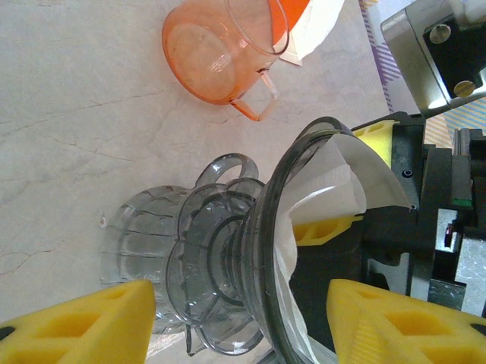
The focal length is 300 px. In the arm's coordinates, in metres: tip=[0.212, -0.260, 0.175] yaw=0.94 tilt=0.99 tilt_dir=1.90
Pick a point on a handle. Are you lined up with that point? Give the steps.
Handle: at (241, 106)
Where the gripper would land, going straight down: (91, 284)
Gap right in the picture ≈ 0.106 m
Gap up in the picture ≈ 0.163 m
Picture right, in the arm's axes = (cos(yaw), sin(yaw)) = (cos(0.94), sin(0.94)) = (0.590, 0.808)
Picture up, in the arm's axes = (-sin(yaw), cos(yaw)) = (-0.808, 0.590)
Move = gap right · picture right + gap up · picture up = 0.106 · (0.590, 0.808) + 0.163 · (-0.808, 0.590) = (-0.069, 0.182) m
Goal = tip + move = (0.212, -0.260) + (-0.069, 0.182) = (0.143, -0.078) m
Length of the move = √((-0.069)² + 0.182²) = 0.195 m
Lined up (within 0.02 m)? 0.195 ≥ 0.02, so no
